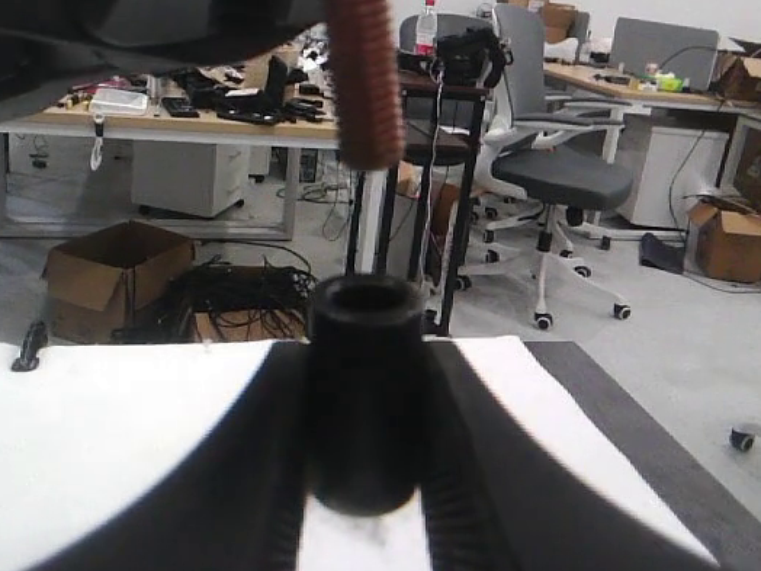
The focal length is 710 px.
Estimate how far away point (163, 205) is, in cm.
318.2
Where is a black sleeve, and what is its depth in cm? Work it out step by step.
Pixel: (363, 390)
Endpoints: (368, 273), (368, 516)
Size in the image = 516 - 273 = 243 px
True size ~ 3.6 cm
Distance = focal length * true size / size in the image = 710 * 3.6 / 243 = 10.5 cm
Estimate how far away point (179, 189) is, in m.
3.14
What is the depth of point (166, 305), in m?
2.09
